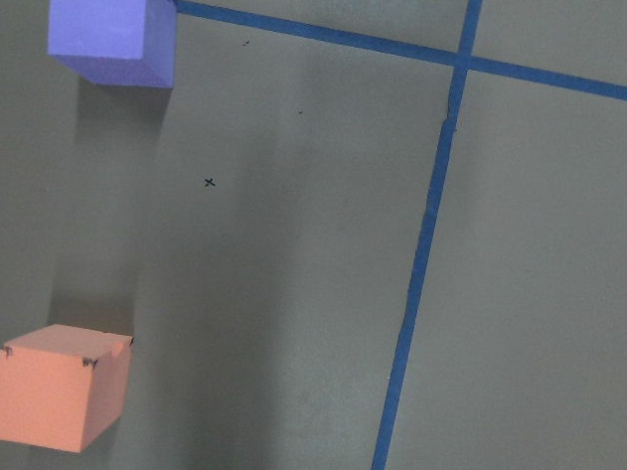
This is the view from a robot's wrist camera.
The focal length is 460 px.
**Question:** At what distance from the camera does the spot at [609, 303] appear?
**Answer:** Approximately 13.4 in

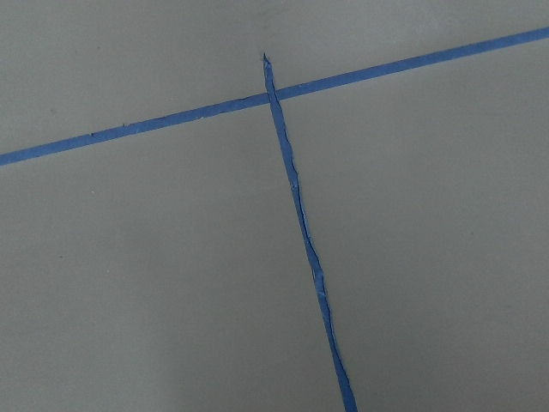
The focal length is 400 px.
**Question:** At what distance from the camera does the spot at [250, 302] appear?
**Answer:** Approximately 13.7 in

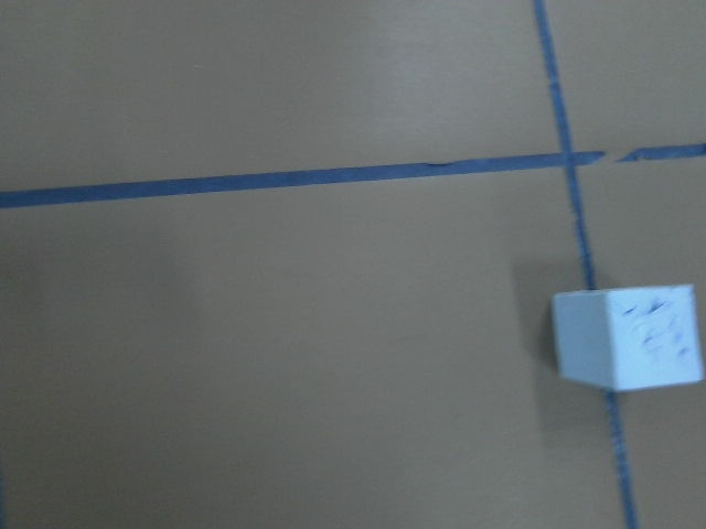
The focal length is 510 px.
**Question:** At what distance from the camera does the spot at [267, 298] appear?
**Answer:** Approximately 13.3 in

